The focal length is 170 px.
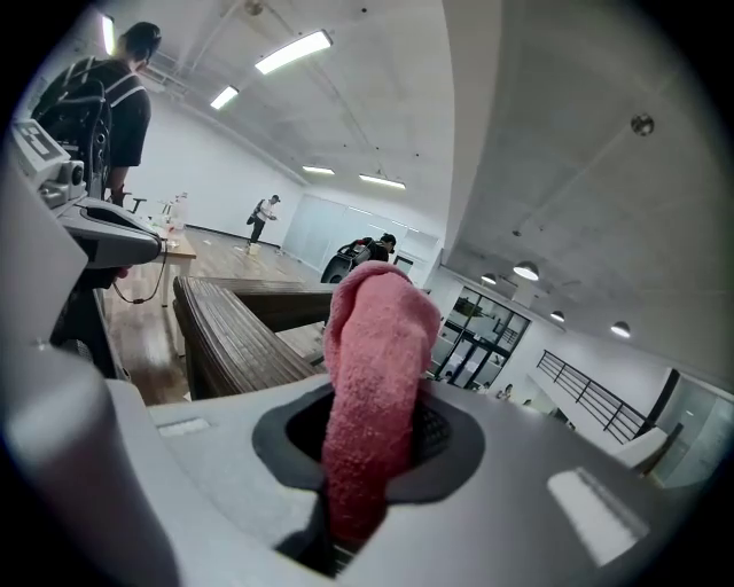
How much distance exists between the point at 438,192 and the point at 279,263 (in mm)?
4561

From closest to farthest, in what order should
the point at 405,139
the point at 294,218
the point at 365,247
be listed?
the point at 365,247
the point at 405,139
the point at 294,218

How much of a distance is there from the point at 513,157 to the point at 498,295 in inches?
214.39

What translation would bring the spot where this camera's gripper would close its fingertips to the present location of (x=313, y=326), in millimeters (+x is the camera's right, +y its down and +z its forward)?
(-745, 436, 2028)

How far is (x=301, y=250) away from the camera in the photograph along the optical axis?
18.121ft

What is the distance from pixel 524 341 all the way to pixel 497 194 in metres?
6.266

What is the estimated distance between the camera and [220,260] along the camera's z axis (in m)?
2.517

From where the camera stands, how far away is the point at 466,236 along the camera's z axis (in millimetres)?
5365

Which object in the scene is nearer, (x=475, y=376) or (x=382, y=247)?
(x=382, y=247)

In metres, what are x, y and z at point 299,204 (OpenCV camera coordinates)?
(-2.603, -3.021, 5.629)

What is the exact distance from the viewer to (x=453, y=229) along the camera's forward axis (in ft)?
8.383

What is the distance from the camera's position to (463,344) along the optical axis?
675.0 cm

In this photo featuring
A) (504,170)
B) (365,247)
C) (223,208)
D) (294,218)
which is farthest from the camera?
(294,218)

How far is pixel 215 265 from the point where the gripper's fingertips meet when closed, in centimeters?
338.1

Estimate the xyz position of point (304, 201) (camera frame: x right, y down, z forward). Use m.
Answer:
(-2.411, -3.111, 5.570)

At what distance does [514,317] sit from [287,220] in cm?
975.1

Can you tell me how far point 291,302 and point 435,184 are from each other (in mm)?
4752

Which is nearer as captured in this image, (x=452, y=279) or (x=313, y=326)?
(x=313, y=326)

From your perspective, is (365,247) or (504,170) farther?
(504,170)

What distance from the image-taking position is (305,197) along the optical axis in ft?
18.250

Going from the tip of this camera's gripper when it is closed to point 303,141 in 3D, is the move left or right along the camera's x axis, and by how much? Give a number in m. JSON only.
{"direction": "left", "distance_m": 2.027}

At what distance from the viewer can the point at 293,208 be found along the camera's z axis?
221.25 inches

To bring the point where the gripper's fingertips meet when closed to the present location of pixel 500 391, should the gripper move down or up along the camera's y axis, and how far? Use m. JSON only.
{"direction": "down", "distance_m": 4.362}

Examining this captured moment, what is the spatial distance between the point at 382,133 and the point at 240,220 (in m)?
4.544

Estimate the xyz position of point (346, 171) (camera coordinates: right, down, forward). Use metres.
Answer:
(-0.816, -3.796, 4.967)

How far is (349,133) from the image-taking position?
3.170 metres

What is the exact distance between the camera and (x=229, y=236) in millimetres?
4135
